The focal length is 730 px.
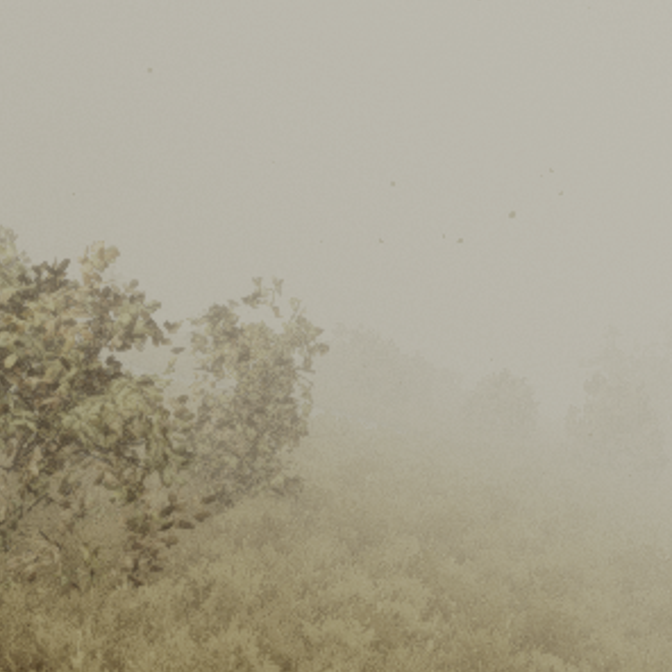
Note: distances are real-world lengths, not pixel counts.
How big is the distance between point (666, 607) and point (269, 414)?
5791mm

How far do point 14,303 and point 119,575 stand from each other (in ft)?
8.09

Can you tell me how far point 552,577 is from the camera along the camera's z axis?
29.2 ft

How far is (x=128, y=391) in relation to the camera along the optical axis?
20.4 ft

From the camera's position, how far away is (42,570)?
6.45 meters

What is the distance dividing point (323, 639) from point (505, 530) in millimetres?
5936

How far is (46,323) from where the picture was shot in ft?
20.5

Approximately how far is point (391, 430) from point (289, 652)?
14.0 metres

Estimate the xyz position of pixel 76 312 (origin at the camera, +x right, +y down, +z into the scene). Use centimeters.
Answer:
(-212, -16, 632)

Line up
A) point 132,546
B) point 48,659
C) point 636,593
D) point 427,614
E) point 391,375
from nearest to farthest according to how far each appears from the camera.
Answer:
point 48,659 → point 132,546 → point 427,614 → point 636,593 → point 391,375

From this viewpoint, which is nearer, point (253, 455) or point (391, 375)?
point (253, 455)

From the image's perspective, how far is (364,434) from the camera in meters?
18.8

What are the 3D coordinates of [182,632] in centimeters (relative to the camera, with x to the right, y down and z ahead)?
(-118, 237, 575)

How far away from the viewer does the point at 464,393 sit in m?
34.9

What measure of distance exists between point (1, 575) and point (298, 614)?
8.59 ft

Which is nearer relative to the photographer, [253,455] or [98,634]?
[98,634]

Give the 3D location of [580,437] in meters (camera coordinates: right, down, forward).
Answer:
(9.11, 3.83, 25.91)

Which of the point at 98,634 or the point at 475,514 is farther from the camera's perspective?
the point at 475,514

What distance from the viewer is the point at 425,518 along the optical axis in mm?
11047

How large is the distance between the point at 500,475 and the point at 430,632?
396 inches

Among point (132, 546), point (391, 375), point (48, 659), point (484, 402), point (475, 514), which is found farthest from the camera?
point (391, 375)

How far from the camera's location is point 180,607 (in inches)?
244
